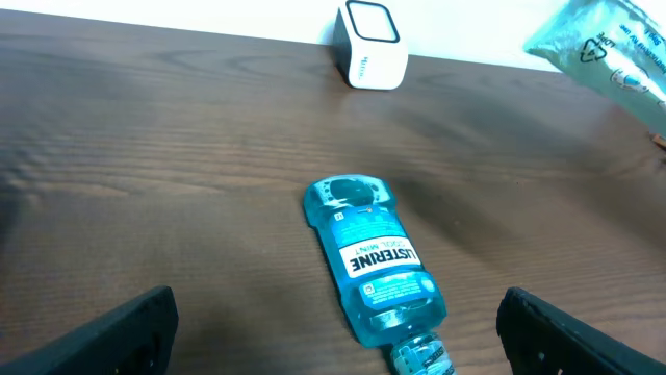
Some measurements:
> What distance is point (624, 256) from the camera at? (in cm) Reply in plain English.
The camera is separated from point (624, 256) by 34.9 centimetres.
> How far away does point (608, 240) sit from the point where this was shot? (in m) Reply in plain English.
Point (608, 240) sits 0.363 metres from the camera.
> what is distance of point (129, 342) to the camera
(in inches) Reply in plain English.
Point (129, 342) lies at roughly 3.1 inches from the camera.
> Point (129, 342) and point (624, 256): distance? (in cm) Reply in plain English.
The real-world distance between point (129, 342) and point (624, 256) is approximately 44.4 centimetres.
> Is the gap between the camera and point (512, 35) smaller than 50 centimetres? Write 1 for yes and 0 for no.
0
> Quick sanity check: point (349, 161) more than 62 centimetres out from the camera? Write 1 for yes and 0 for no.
0
